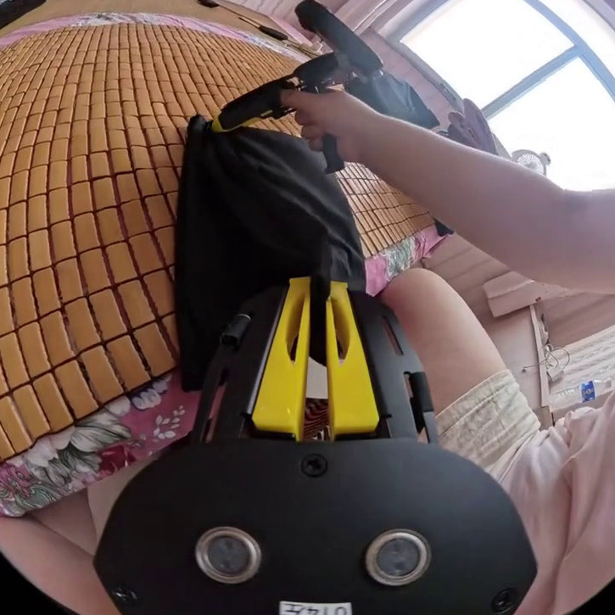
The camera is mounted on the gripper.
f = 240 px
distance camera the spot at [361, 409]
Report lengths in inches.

3 inches

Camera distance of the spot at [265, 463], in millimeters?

51 millimeters

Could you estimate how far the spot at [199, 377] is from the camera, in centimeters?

18 centimeters

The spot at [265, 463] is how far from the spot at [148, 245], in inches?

9 inches

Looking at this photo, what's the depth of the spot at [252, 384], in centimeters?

7 centimeters

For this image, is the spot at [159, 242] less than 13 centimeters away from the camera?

no

